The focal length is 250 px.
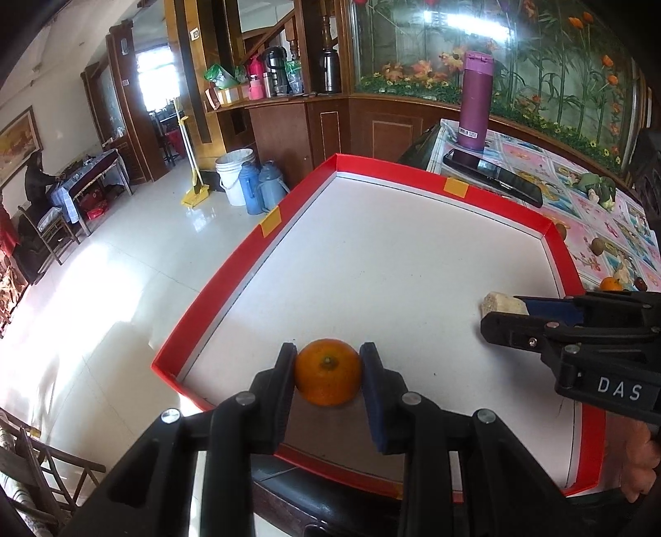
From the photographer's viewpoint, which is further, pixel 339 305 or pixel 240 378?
pixel 339 305

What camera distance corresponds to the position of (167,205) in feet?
6.62

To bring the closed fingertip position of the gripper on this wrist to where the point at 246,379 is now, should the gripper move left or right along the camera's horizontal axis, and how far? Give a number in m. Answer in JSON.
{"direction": "left", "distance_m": 0.044}

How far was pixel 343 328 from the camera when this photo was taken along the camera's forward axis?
14.7 centimetres

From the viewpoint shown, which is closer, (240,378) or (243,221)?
(240,378)

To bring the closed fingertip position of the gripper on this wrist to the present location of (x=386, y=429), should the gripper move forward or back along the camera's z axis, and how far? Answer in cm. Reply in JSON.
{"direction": "back", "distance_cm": 6.4}

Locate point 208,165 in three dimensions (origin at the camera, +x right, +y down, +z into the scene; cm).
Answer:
(-103.1, -104.1, 185.8)

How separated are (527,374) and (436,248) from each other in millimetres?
121

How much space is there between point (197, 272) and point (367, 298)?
1426 mm

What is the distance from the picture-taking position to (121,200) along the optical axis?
2.42 m

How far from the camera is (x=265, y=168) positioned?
1.41 metres

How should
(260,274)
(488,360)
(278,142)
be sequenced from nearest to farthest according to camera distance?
(488,360), (260,274), (278,142)

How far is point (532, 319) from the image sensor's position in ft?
0.32

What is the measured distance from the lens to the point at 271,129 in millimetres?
1323

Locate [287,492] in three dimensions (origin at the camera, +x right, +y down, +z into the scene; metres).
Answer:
(-0.020, 0.106, 0.097)

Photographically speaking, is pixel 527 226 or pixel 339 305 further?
pixel 527 226

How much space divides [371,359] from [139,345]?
141.8cm

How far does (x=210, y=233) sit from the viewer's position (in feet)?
5.22

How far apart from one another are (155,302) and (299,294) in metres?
1.45

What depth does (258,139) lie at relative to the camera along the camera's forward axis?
141.5cm

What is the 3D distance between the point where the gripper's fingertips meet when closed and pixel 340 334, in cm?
1.7

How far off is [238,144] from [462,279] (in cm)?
209.2

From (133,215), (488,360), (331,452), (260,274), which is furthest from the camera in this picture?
(133,215)

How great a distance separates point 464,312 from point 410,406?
10.4 centimetres

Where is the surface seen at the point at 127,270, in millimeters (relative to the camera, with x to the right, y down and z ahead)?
(-1484, -108, 1458)

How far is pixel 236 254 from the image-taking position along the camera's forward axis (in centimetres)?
15.4

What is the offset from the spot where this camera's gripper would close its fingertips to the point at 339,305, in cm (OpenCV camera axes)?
(0.8, -2.2, 2.7)
